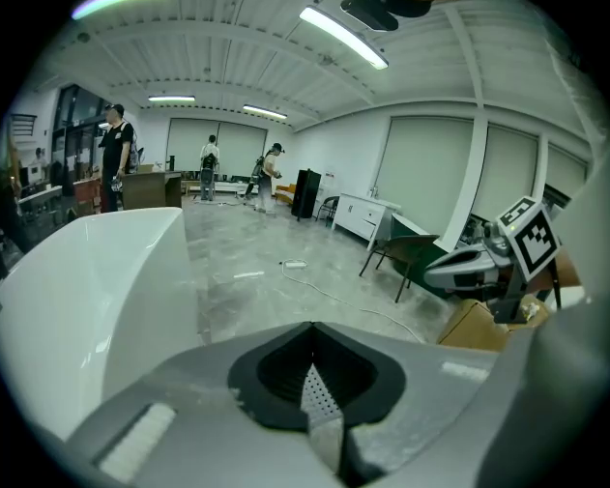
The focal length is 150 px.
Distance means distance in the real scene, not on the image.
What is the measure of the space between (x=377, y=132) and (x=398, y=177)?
39.89 inches

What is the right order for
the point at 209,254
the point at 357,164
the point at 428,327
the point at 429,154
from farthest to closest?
the point at 357,164 → the point at 429,154 → the point at 209,254 → the point at 428,327

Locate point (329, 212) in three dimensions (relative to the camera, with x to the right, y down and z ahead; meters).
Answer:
(0.559, -0.743, 3.301)

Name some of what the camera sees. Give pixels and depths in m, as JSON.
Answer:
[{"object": "dark chair", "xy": [410, 253], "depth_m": 1.033}]

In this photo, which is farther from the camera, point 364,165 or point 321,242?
point 364,165

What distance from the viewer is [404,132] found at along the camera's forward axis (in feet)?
6.30

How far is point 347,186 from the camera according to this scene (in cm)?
301.0

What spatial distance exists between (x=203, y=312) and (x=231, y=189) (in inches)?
207.35

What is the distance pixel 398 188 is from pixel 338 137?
6.622 ft

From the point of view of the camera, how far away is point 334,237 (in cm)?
242.2

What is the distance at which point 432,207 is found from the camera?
1769mm

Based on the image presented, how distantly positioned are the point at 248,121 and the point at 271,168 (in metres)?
3.34

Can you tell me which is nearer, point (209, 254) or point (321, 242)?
point (209, 254)

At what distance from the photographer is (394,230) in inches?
64.64

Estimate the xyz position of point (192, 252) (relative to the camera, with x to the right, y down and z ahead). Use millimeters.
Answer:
(-1094, 81, 1220)

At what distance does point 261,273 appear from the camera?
1.17 metres

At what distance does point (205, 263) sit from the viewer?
1.13 metres

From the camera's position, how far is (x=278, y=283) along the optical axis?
1105 mm
